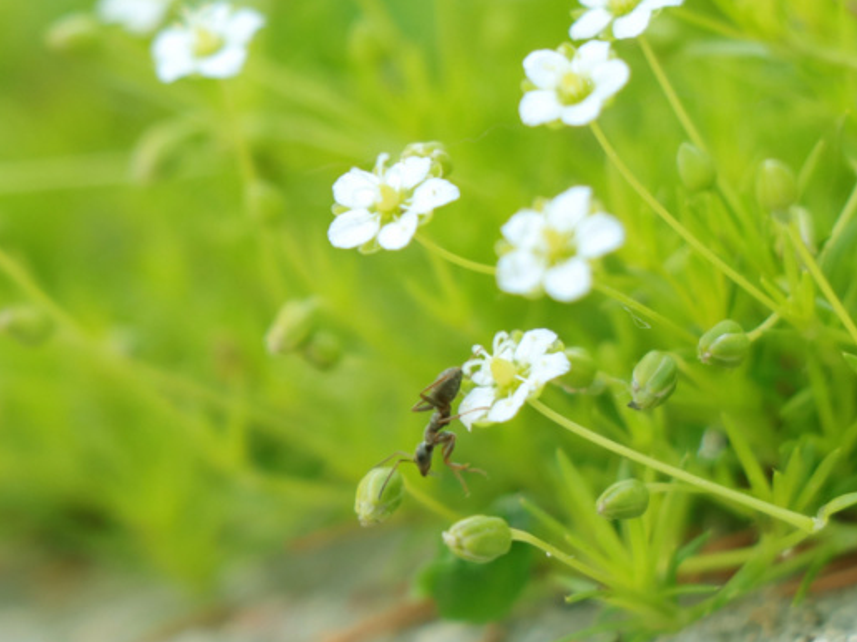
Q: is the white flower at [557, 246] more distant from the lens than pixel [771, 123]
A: No
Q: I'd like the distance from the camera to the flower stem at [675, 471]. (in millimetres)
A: About 85 millimetres
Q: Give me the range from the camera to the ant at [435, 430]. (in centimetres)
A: About 9.3 centimetres
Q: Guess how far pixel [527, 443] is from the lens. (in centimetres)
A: About 10.4 centimetres
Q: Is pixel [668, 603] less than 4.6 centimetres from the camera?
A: No
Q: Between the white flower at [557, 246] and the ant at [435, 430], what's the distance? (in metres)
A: About 0.015 metres
